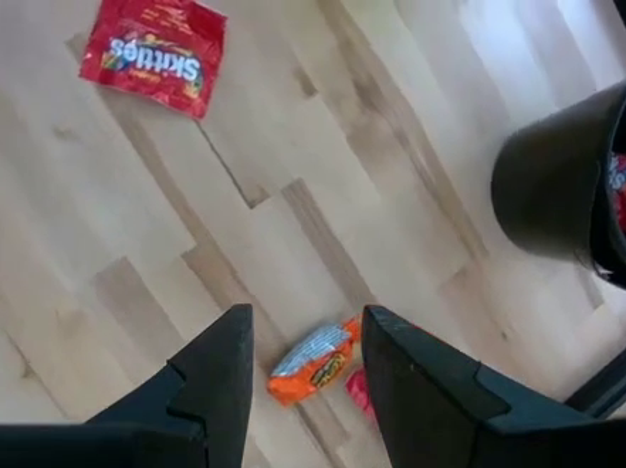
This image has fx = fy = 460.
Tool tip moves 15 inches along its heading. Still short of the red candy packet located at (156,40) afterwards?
no
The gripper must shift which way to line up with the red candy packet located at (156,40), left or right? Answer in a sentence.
That's left.
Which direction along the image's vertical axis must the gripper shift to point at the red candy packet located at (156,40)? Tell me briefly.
Up, as the camera sees it.
